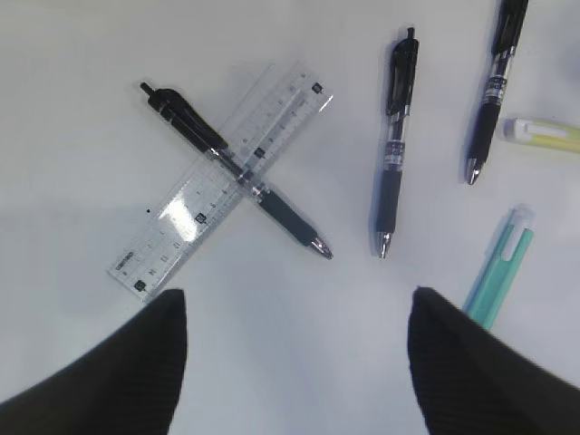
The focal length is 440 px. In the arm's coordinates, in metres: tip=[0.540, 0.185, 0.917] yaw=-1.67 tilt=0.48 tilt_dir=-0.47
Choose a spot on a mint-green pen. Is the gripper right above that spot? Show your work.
Mint-green pen: at (501, 271)
Where the gripper would land: (250, 273)
Error right in the picture ≈ 0.157 m
Error up in the picture ≈ 0.002 m
Picture right, in the arm's axes = (cos(yaw), sin(yaw)) = (cos(-1.67), sin(-1.67)) = (-0.099, -0.995)
Picture up, in the arm's axes = (-sin(yaw), cos(yaw)) = (0.995, -0.099)
Move = error right × picture right + error up × picture up = 0.157 × (-0.099, -0.995) + 0.002 × (0.995, -0.099) = (-0.014, -0.156) m
Goal = tip + move = (0.540, 0.185) + (-0.014, -0.156) = (0.526, 0.029) m
Distance to move = √((-0.014)² + (-0.156)²) = 0.157 m
Lined up (within 0.02 m)? 0.157 ≥ 0.02, so no
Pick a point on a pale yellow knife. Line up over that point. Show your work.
Pale yellow knife: at (543, 134)
Where the gripper would land: (250, 273)
Error right in the picture ≈ 0.189 m
Error up in the picture ≈ 0.090 m
Picture right, in the arm's axes = (cos(yaw), sin(yaw)) = (cos(-1.67), sin(-1.67)) = (-0.099, -0.995)
Picture up, in the arm's axes = (-sin(yaw), cos(yaw)) = (0.995, -0.099)
Move = error right × picture right + error up × picture up = 0.189 × (-0.099, -0.995) + 0.090 × (0.995, -0.099) = (0.071, -0.197) m
Goal = tip + move = (0.540, 0.185) + (0.071, -0.197) = (0.611, -0.012) m
Distance to move = √(0.071² + (-0.197)²) = 0.209 m
Already lined up (within 0.02 m)? 0.209 ≥ 0.02, so no
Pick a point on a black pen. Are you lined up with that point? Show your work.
Black pen: at (281, 210)
Where the gripper would land: (250, 273)
Error right in the picture ≈ 0.017 m
Error up in the picture ≈ 0.037 m
Picture right, in the arm's axes = (cos(yaw), sin(yaw)) = (cos(-1.67), sin(-1.67)) = (-0.099, -0.995)
Picture up, in the arm's axes = (-sin(yaw), cos(yaw)) = (0.995, -0.099)
Move = error right × picture right + error up × picture up = 0.017 × (-0.099, -0.995) + 0.037 × (0.995, -0.099) = (0.035, -0.021) m
Goal = tip + move = (0.540, 0.185) + (0.035, -0.021) = (0.575, 0.164) m
Distance to move = √(0.035² + (-0.021)²) = 0.041 m
Lined up (within 0.02 m)? 0.041 ≥ 0.02, so no
